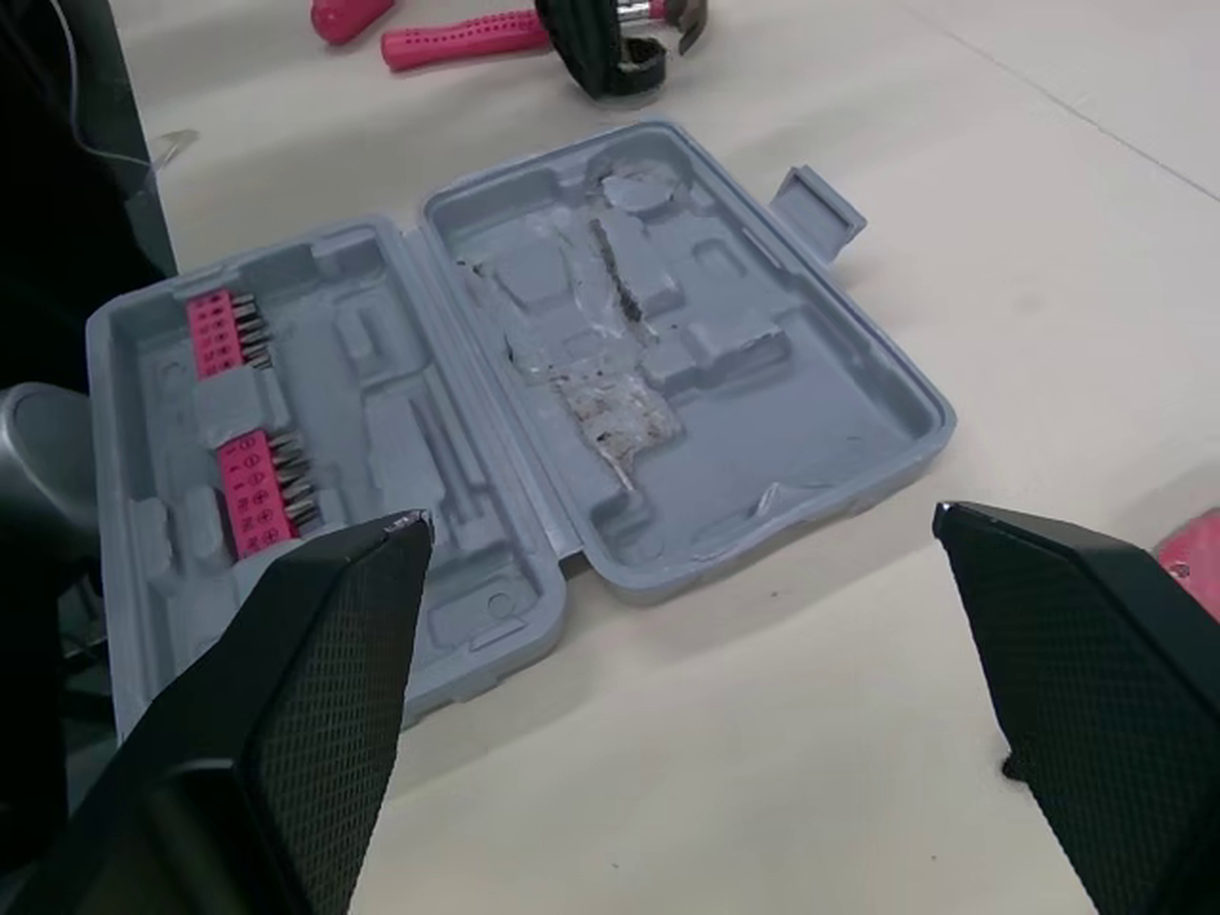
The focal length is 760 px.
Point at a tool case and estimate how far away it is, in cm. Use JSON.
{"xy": [607, 361], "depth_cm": 26.8}
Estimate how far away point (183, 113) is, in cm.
40.3
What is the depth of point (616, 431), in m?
0.249
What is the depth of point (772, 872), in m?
0.178
